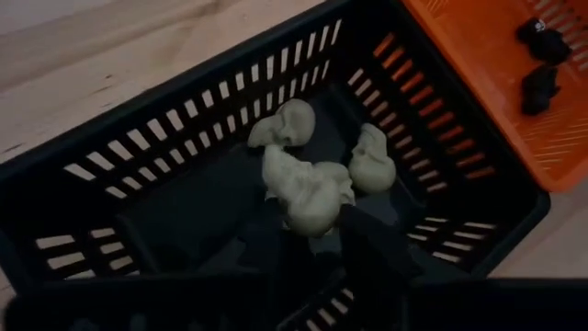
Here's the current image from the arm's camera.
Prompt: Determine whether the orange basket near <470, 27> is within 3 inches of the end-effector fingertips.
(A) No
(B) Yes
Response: (A) No

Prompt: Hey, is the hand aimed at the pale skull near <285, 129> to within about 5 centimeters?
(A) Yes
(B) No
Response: (A) Yes

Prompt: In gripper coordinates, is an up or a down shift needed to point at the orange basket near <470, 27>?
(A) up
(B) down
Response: (A) up

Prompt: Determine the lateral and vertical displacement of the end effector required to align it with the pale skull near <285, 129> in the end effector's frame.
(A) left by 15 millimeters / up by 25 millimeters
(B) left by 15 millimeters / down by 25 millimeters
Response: (A) left by 15 millimeters / up by 25 millimeters

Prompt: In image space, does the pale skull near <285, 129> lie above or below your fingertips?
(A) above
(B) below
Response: (A) above

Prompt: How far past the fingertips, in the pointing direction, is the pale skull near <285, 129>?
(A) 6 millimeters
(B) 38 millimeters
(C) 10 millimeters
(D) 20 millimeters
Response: (B) 38 millimeters

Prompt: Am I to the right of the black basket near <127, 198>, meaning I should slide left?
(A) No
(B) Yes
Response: (B) Yes

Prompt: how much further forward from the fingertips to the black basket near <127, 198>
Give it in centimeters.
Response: 1.7 centimeters

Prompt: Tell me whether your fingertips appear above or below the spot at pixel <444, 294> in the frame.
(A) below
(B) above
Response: (B) above

